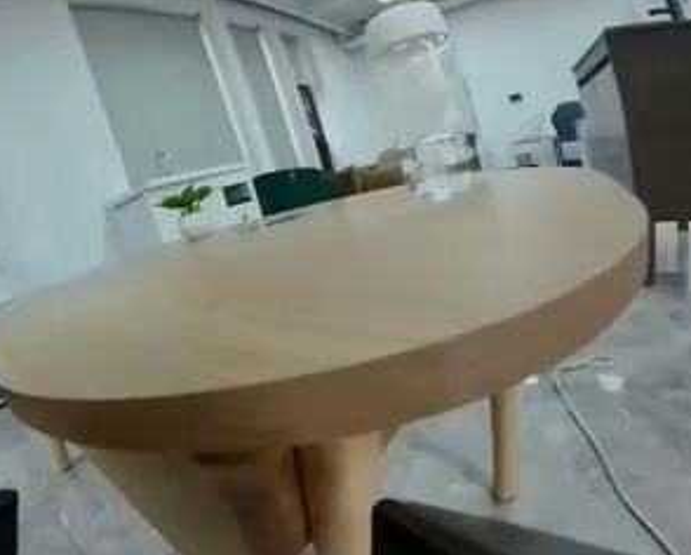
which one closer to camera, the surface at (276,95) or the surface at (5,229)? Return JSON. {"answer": "surface at (5,229)"}
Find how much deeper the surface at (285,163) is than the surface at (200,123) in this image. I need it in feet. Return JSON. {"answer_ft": 3.5}
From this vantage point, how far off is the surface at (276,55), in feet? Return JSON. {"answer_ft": 13.6}
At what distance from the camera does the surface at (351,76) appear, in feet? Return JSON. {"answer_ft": 18.8}
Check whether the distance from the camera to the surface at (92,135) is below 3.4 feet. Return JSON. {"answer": false}
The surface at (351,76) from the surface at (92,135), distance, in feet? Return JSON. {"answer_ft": 15.5}
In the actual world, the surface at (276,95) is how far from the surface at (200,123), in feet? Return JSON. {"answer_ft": 4.7}
